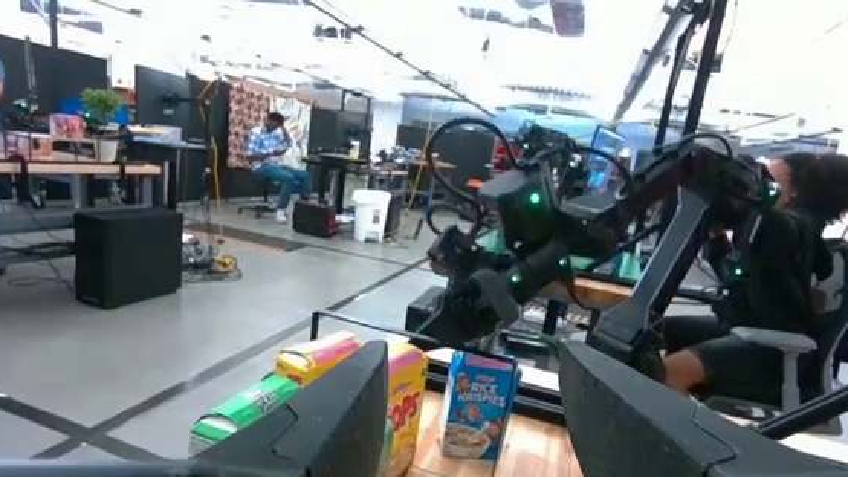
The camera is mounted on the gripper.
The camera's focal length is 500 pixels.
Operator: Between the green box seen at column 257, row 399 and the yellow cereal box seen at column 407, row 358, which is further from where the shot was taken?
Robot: The yellow cereal box.
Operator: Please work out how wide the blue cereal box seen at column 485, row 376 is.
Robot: About 7.6 cm.
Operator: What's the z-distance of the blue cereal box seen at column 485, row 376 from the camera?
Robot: About 56.7 cm.
